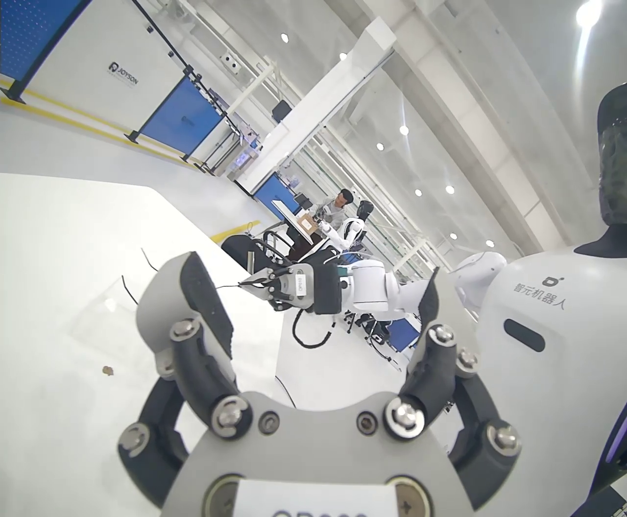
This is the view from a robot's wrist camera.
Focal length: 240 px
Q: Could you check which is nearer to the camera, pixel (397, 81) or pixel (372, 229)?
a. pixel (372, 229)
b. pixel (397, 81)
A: b. pixel (397, 81)
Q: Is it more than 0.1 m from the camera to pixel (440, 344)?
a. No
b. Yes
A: a. No
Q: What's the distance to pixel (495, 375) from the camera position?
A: 0.3 m.
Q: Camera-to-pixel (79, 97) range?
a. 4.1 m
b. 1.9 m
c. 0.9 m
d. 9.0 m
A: b. 1.9 m
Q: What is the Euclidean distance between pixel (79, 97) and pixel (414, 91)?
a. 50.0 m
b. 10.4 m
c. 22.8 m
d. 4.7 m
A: d. 4.7 m
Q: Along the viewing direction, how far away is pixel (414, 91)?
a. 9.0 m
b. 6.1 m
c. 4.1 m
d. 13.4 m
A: c. 4.1 m
